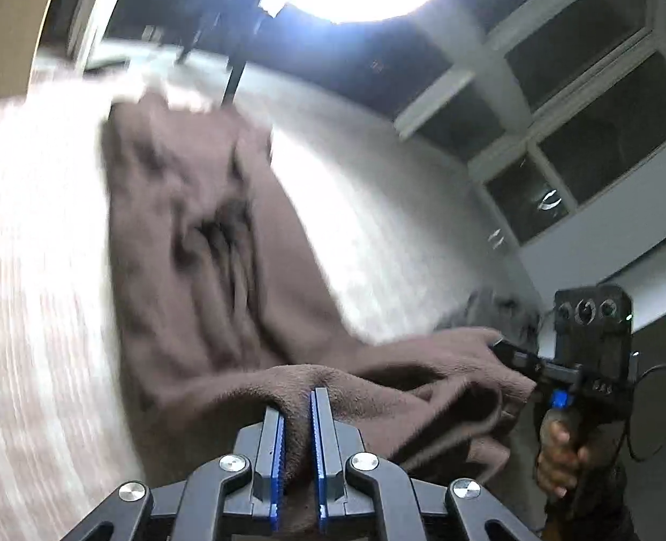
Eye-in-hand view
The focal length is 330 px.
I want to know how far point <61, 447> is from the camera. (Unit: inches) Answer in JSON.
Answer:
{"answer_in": 5.6}
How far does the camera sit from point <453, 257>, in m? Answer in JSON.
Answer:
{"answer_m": 0.745}
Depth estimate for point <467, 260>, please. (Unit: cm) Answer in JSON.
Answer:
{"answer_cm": 80.7}
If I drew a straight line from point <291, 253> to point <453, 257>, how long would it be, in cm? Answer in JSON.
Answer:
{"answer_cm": 51.5}
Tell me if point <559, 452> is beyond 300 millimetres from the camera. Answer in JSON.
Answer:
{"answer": false}
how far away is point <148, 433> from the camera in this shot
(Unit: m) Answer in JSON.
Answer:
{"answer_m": 0.188}
